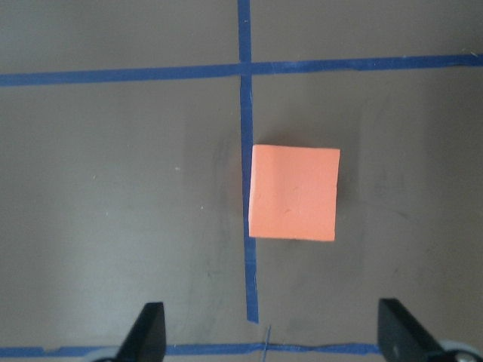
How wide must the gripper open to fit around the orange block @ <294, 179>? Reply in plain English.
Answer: About 5.7 cm, judging by the image.
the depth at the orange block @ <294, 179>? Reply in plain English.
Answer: The camera is 23.7 cm from the orange block @ <294, 179>.
